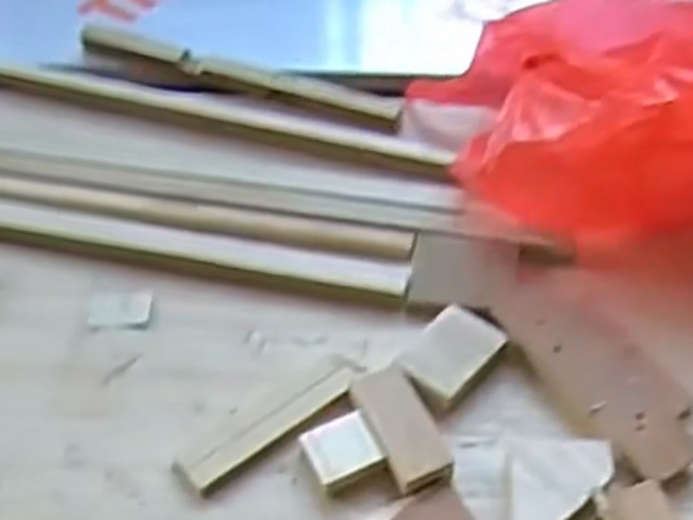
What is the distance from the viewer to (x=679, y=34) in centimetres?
69.2

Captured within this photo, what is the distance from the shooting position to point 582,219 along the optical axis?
697 millimetres

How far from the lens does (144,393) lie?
2.118 ft

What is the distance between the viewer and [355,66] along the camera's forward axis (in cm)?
224.9

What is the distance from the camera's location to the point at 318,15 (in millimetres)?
2189

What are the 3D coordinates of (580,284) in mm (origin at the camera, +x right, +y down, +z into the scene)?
(160, 17, 669)

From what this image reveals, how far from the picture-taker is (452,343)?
2.081 feet

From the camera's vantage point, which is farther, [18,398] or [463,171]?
[463,171]

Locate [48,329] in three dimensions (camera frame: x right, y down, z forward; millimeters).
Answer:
(-197, 46, 679)

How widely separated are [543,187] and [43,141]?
382mm

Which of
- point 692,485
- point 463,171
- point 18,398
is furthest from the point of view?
point 463,171

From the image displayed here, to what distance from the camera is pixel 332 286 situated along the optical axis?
2.278 ft

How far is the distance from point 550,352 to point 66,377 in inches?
12.28

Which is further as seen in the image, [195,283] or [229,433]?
[195,283]

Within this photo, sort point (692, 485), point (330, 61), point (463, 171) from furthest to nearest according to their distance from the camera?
point (330, 61), point (463, 171), point (692, 485)

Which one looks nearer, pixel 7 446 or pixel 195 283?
pixel 7 446

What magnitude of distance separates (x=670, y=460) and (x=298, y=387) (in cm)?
23.3

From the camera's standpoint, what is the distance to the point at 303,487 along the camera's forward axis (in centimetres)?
59.2

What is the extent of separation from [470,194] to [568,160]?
8.1 centimetres

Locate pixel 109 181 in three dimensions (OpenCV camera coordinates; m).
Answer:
(-0.175, -0.057, 0.755)

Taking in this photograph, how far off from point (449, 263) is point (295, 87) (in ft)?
0.677

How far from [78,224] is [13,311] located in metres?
0.082

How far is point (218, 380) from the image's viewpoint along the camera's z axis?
650mm
